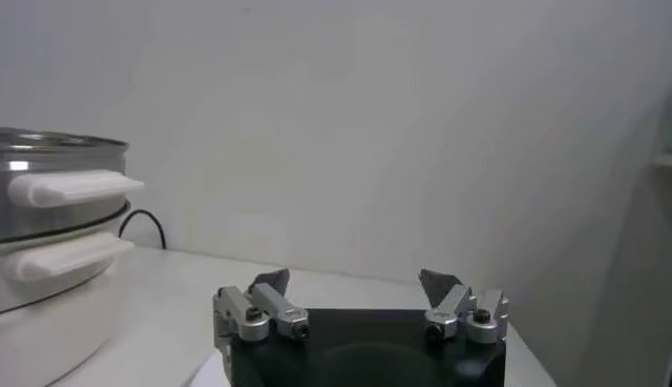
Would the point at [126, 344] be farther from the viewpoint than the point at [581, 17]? no
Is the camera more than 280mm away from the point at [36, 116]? yes
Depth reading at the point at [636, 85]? 573mm
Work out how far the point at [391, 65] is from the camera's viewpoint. 595mm
